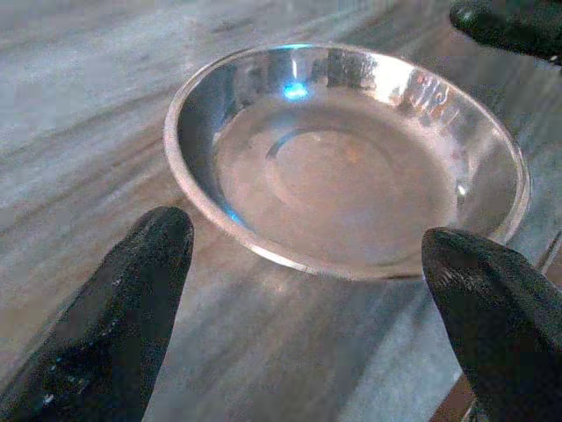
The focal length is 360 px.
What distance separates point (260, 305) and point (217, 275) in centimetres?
1.9

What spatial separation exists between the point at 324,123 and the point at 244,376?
140mm

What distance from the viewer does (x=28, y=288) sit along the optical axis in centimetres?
11.9

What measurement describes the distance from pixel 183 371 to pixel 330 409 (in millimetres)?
45

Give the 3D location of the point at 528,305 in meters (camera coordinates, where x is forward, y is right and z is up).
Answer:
(0.064, 0.044, -0.017)

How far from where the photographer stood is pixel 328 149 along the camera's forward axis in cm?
19.1

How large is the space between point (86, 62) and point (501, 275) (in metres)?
0.235

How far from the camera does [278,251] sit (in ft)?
0.388

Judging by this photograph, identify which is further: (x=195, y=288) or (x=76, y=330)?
(x=195, y=288)

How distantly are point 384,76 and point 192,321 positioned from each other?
177 millimetres

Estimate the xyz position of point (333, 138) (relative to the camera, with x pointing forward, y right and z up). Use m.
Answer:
(0.196, 0.027, 0.040)

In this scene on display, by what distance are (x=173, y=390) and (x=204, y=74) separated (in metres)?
0.152

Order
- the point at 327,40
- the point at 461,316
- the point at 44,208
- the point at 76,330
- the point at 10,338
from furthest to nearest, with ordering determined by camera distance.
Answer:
the point at 327,40, the point at 44,208, the point at 10,338, the point at 461,316, the point at 76,330

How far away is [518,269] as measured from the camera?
68 millimetres

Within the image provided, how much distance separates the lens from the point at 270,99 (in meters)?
0.204

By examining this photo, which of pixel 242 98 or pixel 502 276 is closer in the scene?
pixel 502 276

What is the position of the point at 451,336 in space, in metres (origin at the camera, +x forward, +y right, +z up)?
(0.089, 0.042, -0.031)

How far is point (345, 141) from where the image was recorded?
0.640 feet

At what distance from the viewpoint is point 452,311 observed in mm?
87

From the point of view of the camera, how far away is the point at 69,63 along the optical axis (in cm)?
20.8

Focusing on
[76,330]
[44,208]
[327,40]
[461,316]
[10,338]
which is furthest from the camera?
[327,40]

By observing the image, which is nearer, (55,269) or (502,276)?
(502,276)

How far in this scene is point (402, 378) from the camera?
11.2 centimetres
